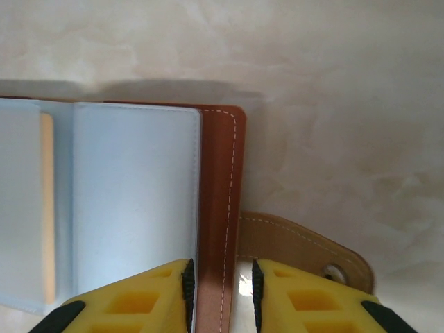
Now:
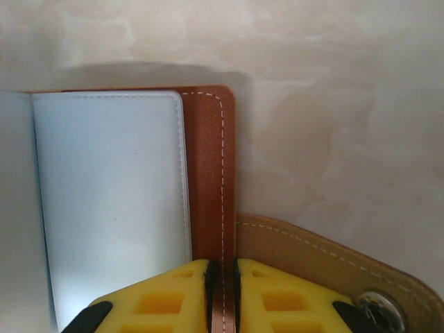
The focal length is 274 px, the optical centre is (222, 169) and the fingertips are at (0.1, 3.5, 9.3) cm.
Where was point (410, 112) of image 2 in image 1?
[341, 123]
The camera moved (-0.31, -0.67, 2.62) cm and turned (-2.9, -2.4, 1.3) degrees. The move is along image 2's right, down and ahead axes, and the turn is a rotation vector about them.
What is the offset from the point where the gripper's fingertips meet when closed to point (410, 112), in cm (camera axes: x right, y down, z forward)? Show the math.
In image 1: (341, 123)
Lens distortion: small
Corrected for the turn = (341, 123) rotated by (2.9, 2.4, -1.3) degrees = (355, 105)
Shift in x = 355 - 410 = -55 px
Pixels from centre = 355 - 222 = 133 px
Depth = (focal length × move right - pixels from centre × move ahead) / shift = (274 × (-0.31) - 133 × 2.62) / (-55) = (-84.94 - 348.46) / (-55) = -433.4 / (-55) = 7.9 cm
Right of the camera = (x - centre x) × depth / focal length = (410 - 222) × 7.9 / 274 = 5.4 cm
Down from the camera = (y - centre y) × depth / focal length = (112 - 169) × 7.9 / 274 = -1.6 cm
Offset = (right, down, depth) - fingertips = (5.4, -1.6, 7.9) - (0.1, 3.5, 9.3) = (5.3, -5.1, -1.4) cm
Between the fingers? no
